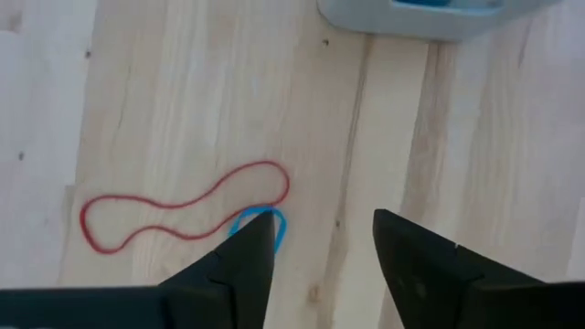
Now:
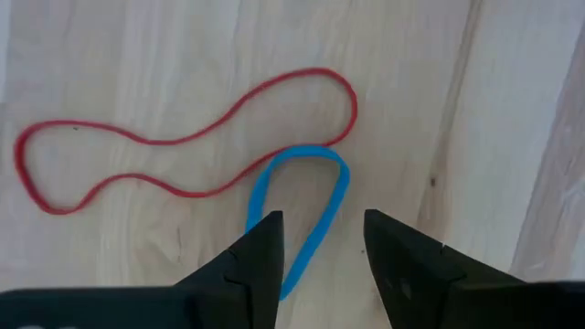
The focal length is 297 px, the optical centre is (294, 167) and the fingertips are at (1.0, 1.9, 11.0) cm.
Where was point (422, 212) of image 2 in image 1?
[332, 243]
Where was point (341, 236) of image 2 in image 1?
[283, 259]
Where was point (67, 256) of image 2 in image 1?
[110, 280]
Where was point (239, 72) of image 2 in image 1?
[219, 164]
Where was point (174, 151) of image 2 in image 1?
[179, 211]
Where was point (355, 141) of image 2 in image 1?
[289, 201]
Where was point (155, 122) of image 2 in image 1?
[167, 194]
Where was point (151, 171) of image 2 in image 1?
[165, 224]
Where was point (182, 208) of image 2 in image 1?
[184, 246]
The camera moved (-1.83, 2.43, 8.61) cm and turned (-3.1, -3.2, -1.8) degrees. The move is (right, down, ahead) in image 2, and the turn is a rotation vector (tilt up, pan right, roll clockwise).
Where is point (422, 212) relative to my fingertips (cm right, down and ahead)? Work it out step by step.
Same point in image 1: (332, 243)
Lens distortion: small
With the camera's turn undone = (332, 243) rotated by (3.1, 3.2, 1.8) degrees = (346, 228)
Disparity in x = 346 - 422 = -76 px
Pixels from centre = 346 - 294 = 52 px
Depth = (focal length · move right - pixels from centre · move ahead) / disparity = (297 · (-1.83) - 52 · 8.61) / (-76) = (-543.51 - 447.72) / (-76) = -991.23 / (-76) = 13.0 cm
Right of the camera = (x - centre x) · depth / focal length = (422 - 294) · 13.0 / 297 = 5.6 cm
Down from the camera = (y - centre y) · depth / focal length = (212 - 167) · 13.0 / 297 = 2.0 cm
Offset = (right, down, depth) - fingertips = (5.6, 2.0, 13.0) - (1.0, 1.9, 11.0) = (4.6, 0.1, 2.0) cm
Would the fingertips close on that exact spot? no
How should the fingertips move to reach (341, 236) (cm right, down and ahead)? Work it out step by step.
Same point in image 1: (283, 259)
Lens distortion: small
With the camera's turn undone = (283, 259) rotated by (3.1, 3.2, 1.8) degrees = (297, 241)
Disparity in x = 297 - 341 = -44 px
Pixels from centre = 297 - 294 = 3 px
Depth = (focal length · move right - pixels from centre · move ahead) / disparity = (297 · (-1.83) - 3 · 8.61) / (-44) = (-543.51 - 25.83) / (-44) = -569.34 / (-44) = 12.9 cm
Right of the camera = (x - centre x) · depth / focal length = (341 - 294) · 12.9 / 297 = 2.0 cm
Down from the camera = (y - centre y) · depth / focal length = (236 - 167) · 12.9 / 297 = 3.0 cm
Offset = (right, down, depth) - fingertips = (2.0, 3.0, 12.9) - (1.0, 1.9, 11.0) = (1.0, 1.1, 1.9) cm
Would the fingertips close on that exact spot? no
